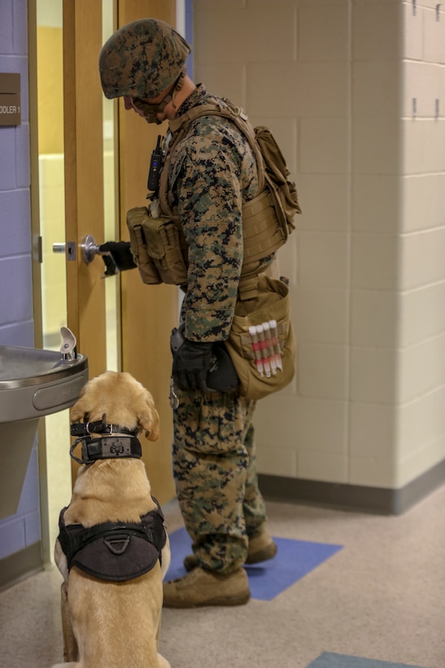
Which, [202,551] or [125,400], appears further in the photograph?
[202,551]

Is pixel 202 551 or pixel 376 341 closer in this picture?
pixel 202 551

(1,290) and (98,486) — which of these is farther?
(1,290)

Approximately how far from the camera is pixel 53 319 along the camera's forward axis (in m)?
6.39

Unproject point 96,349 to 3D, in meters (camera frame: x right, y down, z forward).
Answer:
(-0.40, 0.05, 5.26)

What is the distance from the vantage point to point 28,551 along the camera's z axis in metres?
5.54

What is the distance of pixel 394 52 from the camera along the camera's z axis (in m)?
6.11

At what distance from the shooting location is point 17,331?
5.26 m

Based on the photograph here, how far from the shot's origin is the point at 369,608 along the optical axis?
5157 mm

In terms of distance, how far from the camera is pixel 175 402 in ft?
15.5

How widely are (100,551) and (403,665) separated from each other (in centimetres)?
125

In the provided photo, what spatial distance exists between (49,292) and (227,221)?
1567 millimetres

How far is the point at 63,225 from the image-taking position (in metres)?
5.74

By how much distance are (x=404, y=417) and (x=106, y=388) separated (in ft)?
9.36

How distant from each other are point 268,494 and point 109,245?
6.84 feet

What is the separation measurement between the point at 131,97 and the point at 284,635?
1643 millimetres

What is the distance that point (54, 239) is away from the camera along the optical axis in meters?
5.54

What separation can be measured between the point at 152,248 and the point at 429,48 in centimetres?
200

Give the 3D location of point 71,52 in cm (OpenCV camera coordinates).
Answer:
(-45, -83, 485)

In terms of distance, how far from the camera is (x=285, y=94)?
6441mm

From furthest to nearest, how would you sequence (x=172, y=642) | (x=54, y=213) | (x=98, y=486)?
(x=54, y=213)
(x=172, y=642)
(x=98, y=486)

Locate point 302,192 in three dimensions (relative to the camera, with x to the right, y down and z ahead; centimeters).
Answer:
(32, -56, 650)

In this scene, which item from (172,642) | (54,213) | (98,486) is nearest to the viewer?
(98,486)
